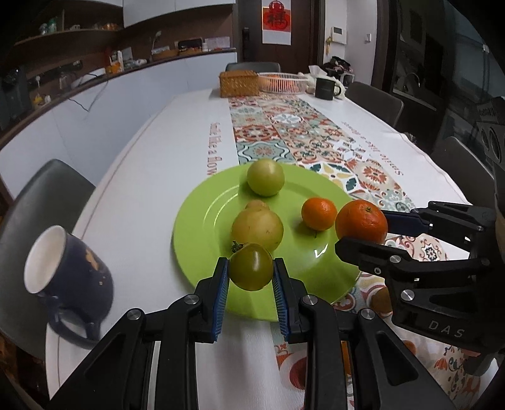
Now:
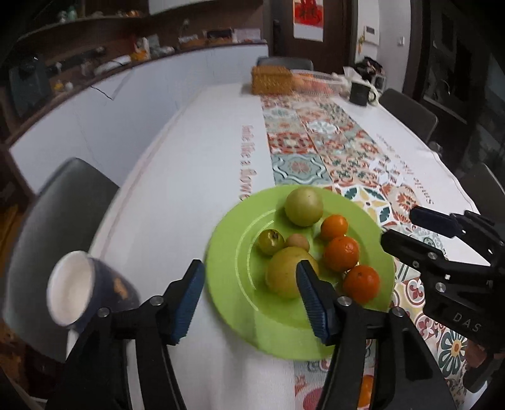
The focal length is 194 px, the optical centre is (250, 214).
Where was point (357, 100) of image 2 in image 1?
[323, 95]
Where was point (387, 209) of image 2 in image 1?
[353, 179]
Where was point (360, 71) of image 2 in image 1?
[328, 71]
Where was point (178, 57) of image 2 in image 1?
[150, 69]
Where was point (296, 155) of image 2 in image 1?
[260, 142]
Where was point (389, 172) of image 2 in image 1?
[353, 150]
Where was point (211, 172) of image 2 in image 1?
[181, 163]
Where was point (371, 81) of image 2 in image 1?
[340, 79]
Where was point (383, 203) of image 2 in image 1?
[348, 175]
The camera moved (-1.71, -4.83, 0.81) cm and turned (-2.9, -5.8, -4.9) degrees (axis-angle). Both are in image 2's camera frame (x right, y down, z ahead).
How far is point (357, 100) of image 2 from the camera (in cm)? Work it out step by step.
Match in image 1: (323, 95)
Lens distortion: too large to triangulate
Depth ≈ 60.9 cm
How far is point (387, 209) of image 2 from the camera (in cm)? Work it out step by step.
Match in image 1: (353, 179)
Lens distortion: too large to triangulate
Depth ≈ 26.3 cm
